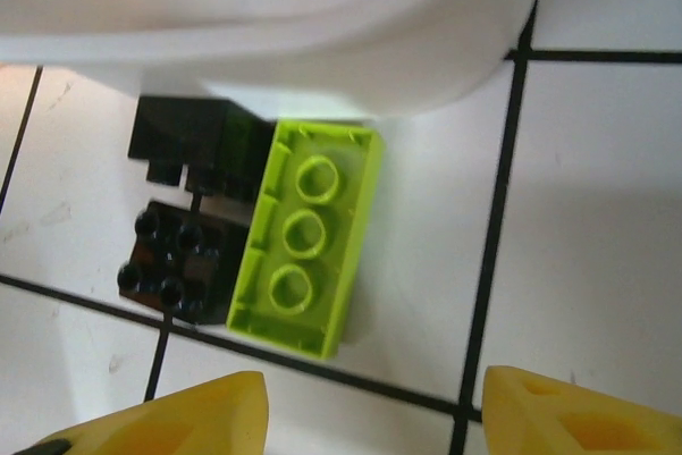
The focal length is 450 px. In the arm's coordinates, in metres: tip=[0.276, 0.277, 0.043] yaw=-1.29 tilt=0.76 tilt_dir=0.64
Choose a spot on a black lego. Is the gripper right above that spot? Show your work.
Black lego: pixel (182, 252)
Spot straight below the gripper: (409, 379)
Offset right in the picture ≈ -0.057 m
Offset up in the picture ≈ 0.036 m
Picture right, in the arm's axes = (cos(yaw), sin(yaw)) = (cos(-1.29), sin(-1.29)) = (0.277, -0.961)
Picture up, in the arm's axes = (-sin(yaw), cos(yaw)) = (0.961, 0.277)
Move = offset right * picture right + offset up * picture up = -0.057 * (0.277, -0.961) + 0.036 * (0.961, 0.277) = (0.019, 0.065) m
Goal = tip + move = (0.276, 0.277) + (0.019, 0.065) = (0.295, 0.342) m
Length of the move = sqrt(0.019^2 + 0.065^2) = 0.068 m
Lined up (within 0.02 m)? 0.068 >= 0.02, so no
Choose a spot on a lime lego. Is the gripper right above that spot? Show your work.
Lime lego: pixel (304, 235)
Spot straight below the gripper: (409, 379)
Offset right in the picture ≈ -0.026 m
Offset up in the picture ≈ 0.041 m
Picture right, in the arm's axes = (cos(yaw), sin(yaw)) = (cos(-1.29), sin(-1.29)) = (0.277, -0.961)
Picture up, in the arm's axes = (-sin(yaw), cos(yaw)) = (0.961, 0.277)
Move = offset right * picture right + offset up * picture up = -0.026 * (0.277, -0.961) + 0.041 * (0.961, 0.277) = (0.032, 0.036) m
Goal = tip + move = (0.276, 0.277) + (0.032, 0.036) = (0.308, 0.313) m
Length of the move = sqrt(0.032^2 + 0.036^2) = 0.048 m
Lined up (within 0.02 m)? 0.048 >= 0.02, so no
